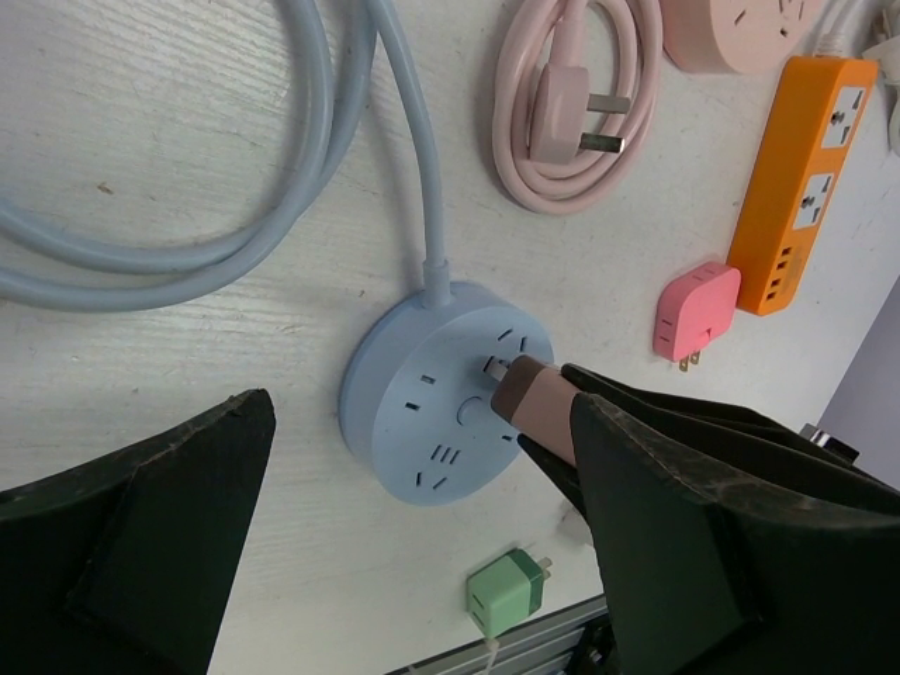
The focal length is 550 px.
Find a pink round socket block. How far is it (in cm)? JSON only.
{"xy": [713, 35], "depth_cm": 23.6}
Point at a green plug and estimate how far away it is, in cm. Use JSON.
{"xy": [504, 594], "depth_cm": 34.4}
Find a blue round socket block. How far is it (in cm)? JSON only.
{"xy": [419, 422], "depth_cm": 23.0}
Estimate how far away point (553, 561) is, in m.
0.41
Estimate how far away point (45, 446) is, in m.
0.18
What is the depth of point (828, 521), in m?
0.06
